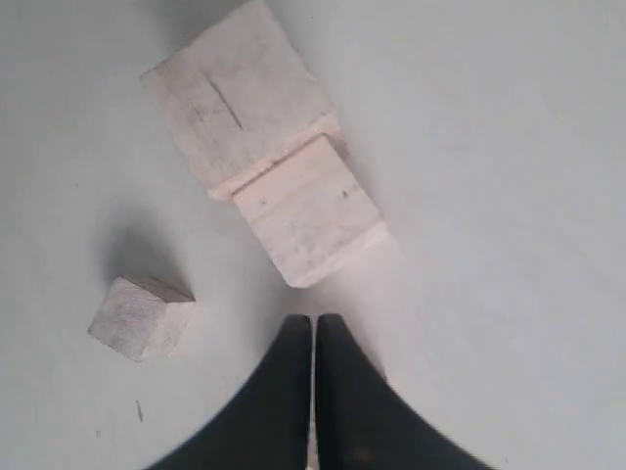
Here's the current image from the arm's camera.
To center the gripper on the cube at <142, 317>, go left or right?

Left.

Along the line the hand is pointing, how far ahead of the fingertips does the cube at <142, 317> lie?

Approx. 14.3 centimetres.

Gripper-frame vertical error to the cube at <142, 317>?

Down 8.2 centimetres.

